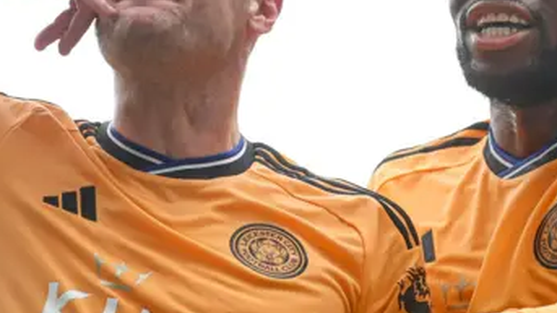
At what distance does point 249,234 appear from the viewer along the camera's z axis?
3.75 meters

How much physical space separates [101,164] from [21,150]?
204 millimetres

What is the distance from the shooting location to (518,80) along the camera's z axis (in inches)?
156

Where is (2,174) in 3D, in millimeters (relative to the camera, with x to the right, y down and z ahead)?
(-624, 41, 3571)

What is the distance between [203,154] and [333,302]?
20.7 inches

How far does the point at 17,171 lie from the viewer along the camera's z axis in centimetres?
359

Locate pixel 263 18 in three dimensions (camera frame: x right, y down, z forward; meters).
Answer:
(-0.04, -0.36, 4.17)

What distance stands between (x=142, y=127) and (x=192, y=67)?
19 cm

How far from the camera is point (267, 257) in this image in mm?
3714

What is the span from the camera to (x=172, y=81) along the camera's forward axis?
3845 mm

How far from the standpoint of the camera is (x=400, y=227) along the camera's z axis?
3.92 meters

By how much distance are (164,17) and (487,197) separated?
101cm

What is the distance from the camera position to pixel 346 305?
370 centimetres

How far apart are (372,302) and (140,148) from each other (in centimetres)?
67

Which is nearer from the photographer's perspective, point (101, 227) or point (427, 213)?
point (101, 227)

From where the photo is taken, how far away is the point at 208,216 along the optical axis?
3.75 m

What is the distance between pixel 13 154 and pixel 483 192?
4.18 feet

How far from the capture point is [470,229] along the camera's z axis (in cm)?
411

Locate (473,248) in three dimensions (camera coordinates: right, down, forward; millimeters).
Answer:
(497, 236, 4058)
